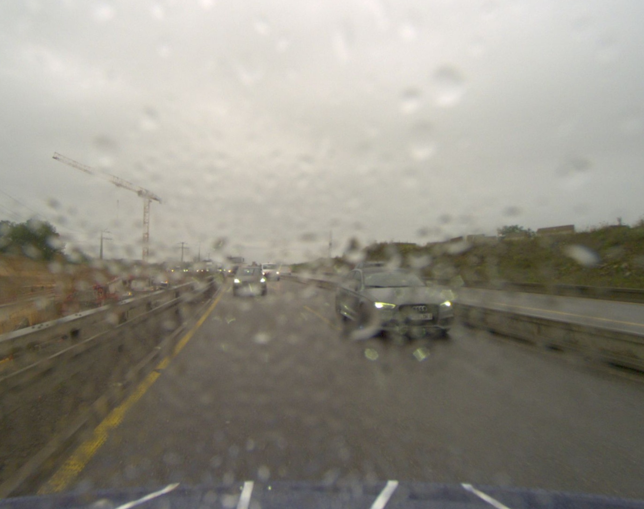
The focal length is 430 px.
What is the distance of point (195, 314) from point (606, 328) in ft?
35.6

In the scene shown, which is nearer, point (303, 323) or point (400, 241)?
point (303, 323)

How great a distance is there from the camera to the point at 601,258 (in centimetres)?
2879

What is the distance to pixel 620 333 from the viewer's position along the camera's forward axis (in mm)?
10260

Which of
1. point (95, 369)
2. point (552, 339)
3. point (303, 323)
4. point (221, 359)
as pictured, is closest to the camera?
point (95, 369)

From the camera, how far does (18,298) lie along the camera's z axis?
68.1 meters

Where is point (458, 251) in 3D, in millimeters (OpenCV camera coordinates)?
(12365, -162, 43593)

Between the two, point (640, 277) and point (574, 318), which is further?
point (640, 277)

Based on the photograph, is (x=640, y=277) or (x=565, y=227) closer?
(x=640, y=277)

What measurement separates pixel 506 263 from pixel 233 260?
42420 millimetres

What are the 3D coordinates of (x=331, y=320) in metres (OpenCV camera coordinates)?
(0.13, 1.91, 12.36)

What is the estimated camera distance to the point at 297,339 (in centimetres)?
929

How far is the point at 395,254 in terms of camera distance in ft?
188

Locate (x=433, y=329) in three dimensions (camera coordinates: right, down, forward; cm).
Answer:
(220, 158, 940)

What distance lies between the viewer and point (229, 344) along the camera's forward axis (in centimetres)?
869

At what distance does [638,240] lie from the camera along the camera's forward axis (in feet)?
92.5

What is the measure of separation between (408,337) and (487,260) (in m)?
32.1

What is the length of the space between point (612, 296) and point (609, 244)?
1471 cm

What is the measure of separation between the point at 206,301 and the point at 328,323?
8.21 meters

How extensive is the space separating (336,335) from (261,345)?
1941 mm

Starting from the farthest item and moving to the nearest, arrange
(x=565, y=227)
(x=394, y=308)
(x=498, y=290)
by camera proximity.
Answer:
(x=565, y=227)
(x=498, y=290)
(x=394, y=308)

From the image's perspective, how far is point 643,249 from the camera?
27246 millimetres

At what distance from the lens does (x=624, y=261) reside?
2700 cm
